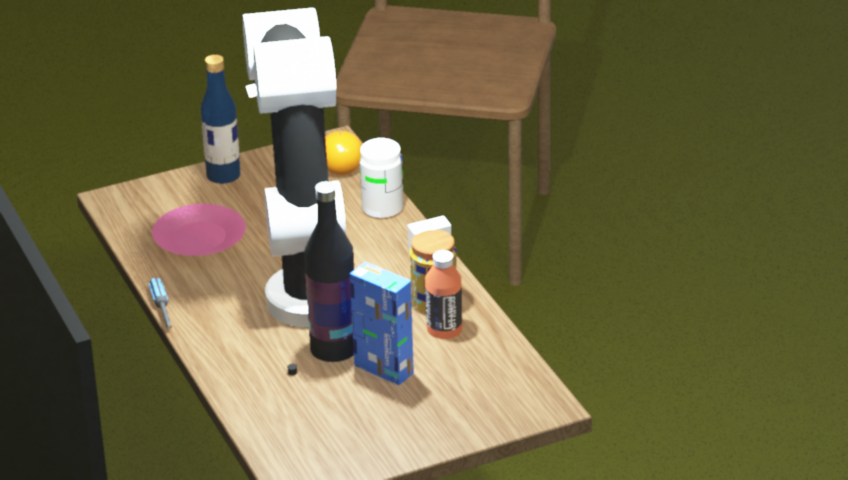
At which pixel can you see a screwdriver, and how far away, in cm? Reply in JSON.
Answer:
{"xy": [160, 299], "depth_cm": 408.1}

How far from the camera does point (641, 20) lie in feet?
21.935

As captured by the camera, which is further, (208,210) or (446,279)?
(208,210)

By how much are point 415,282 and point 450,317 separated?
9.3cm

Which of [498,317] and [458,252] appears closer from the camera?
[498,317]

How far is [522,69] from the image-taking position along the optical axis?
18.288 feet

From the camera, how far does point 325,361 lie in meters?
3.965

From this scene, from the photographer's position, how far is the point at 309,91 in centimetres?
386.6

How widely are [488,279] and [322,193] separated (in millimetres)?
1926

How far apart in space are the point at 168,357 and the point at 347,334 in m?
1.615

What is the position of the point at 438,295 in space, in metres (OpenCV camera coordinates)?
(0.023, 0.087, 3.962)

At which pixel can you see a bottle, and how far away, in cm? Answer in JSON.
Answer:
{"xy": [443, 297], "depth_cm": 396.2}

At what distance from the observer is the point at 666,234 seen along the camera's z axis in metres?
5.846

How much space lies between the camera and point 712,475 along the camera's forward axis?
16.801 ft

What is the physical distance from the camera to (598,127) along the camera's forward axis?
6.244 metres

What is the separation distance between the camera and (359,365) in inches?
155.29

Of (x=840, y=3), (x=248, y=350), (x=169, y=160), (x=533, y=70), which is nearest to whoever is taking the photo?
(x=248, y=350)

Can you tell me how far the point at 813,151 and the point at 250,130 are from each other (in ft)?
4.521

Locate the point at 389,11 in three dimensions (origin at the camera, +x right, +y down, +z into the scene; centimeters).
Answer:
(-7.9, -52.3, 580.6)
